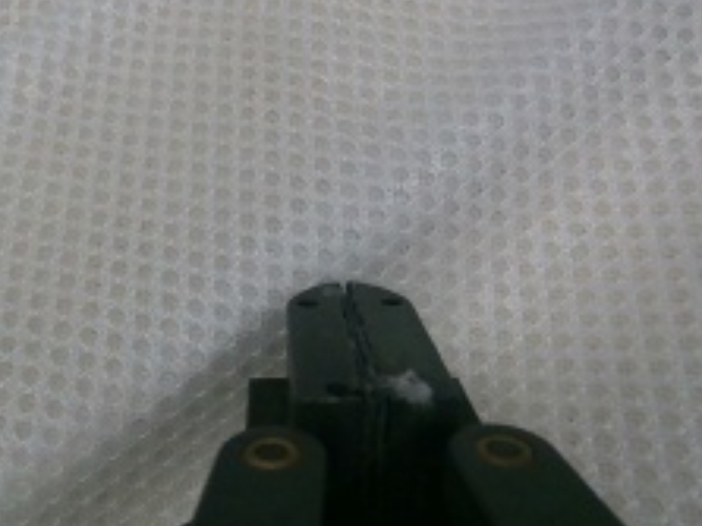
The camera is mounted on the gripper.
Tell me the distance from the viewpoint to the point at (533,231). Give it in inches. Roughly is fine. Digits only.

5

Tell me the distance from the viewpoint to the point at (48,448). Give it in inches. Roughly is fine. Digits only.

4

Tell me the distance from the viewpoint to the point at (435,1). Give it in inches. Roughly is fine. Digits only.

6

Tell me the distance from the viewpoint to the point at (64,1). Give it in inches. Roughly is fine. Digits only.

6

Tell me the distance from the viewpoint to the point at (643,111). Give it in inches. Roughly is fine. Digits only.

6

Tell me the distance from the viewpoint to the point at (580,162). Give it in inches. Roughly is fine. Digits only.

6

